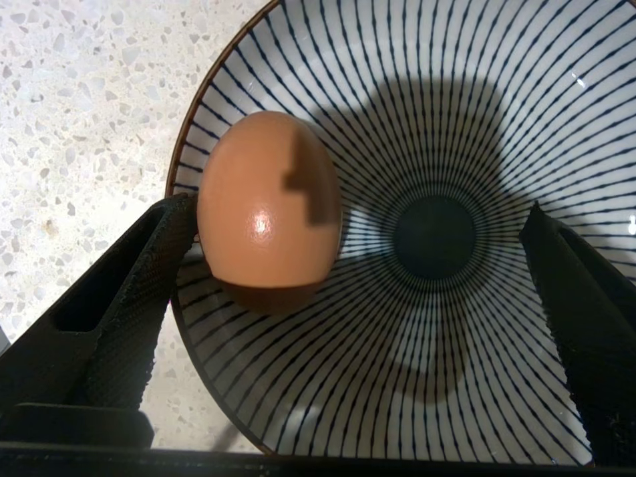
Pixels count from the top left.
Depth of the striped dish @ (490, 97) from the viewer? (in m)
0.157 m.
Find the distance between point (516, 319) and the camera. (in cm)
16.0 cm.
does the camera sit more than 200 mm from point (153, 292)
No.
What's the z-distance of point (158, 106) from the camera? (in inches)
6.1 in.
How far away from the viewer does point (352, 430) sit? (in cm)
14.8 cm.
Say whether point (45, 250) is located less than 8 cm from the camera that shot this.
No.
